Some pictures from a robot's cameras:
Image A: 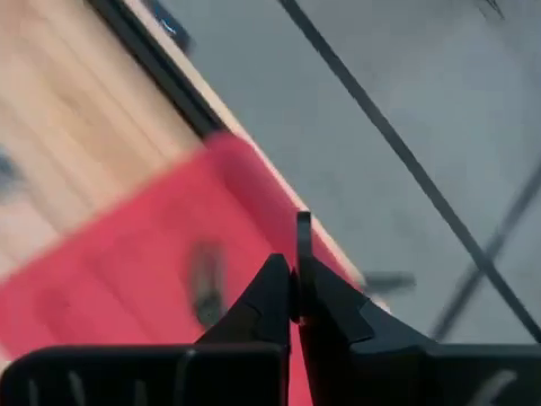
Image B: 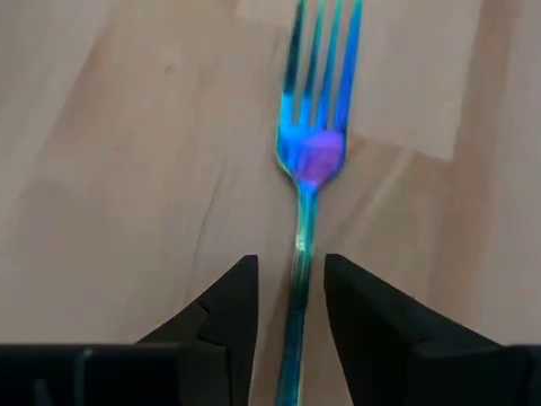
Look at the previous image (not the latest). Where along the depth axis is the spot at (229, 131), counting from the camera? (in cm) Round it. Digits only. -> 31
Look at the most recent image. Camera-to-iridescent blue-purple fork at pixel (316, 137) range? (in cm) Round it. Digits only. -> 12
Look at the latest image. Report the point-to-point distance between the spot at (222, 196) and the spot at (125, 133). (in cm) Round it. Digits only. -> 4
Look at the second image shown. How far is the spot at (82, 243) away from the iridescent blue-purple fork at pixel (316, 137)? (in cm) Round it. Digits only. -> 8
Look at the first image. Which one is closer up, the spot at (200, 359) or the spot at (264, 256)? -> spot at (200, 359)
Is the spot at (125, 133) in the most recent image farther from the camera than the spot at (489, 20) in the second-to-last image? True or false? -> false
